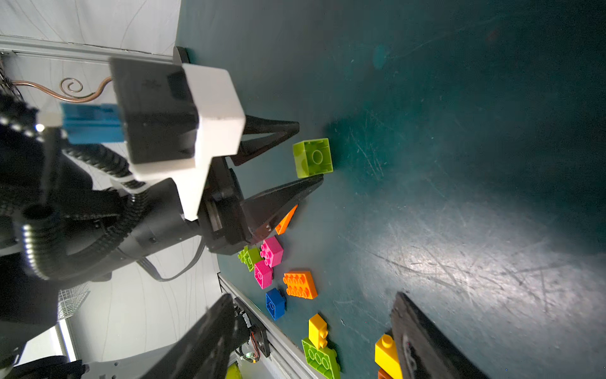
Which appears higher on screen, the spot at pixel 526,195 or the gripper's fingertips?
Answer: In the photo, the spot at pixel 526,195 appears higher than the gripper's fingertips.
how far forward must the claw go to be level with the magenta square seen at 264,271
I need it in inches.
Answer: 8.3 in ahead.
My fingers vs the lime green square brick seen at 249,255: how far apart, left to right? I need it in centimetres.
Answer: My estimate is 11.7 cm left.
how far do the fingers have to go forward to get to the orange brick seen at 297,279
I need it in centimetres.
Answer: About 14.6 cm along the axis.
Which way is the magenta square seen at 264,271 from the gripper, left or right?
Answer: Hmm, left.
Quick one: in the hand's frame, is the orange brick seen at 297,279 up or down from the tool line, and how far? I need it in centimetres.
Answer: Shift 15.3 cm down.
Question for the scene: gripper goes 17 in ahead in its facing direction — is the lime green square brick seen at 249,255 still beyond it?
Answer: No
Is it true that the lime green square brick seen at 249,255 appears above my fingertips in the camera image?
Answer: Yes.
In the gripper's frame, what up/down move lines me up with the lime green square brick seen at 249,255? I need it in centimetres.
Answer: Go 20.9 cm down.
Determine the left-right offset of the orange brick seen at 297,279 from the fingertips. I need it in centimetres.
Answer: It comes to 1.7 cm left.
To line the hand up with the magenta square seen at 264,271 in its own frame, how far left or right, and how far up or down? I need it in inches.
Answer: It's 3.2 in left and 8.3 in down.
